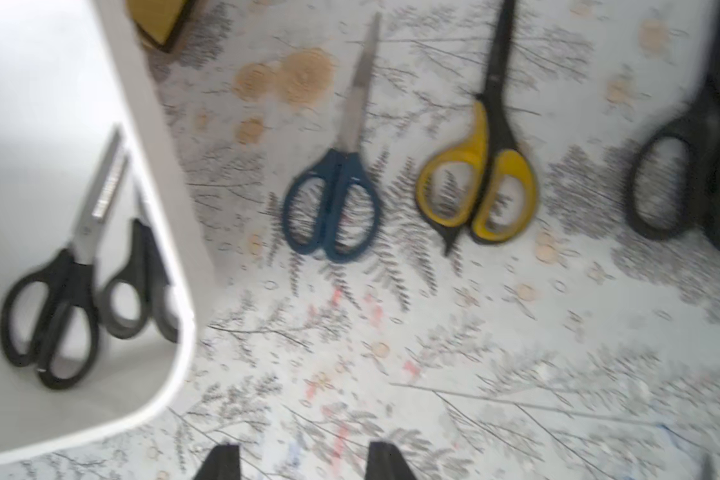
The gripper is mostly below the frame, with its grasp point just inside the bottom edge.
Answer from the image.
What is the lateral distance, with direction, from the gripper tips to the black scissors seen at (718, 130)? A rough figure will do.
Answer: Right by 0.22 m
pointing line of jaws within 0.01 m of the blue-handled scissors seen at (340, 173)
True or false?
Answer: False
fingers to the yellow-black scissors seen at (490, 154) how far
A rough figure will do.
Answer: 0.22 m
Along the line the hand is pointing, how far ahead of the fingertips does the blue-handled scissors seen at (340, 173) lie? A rough figure will do.
Answer: 0.21 m
How far ahead of your fingertips is the black scissors seen at (718, 130), counting only the way the gripper faces? A rough figure will do.
Answer: 0.16 m
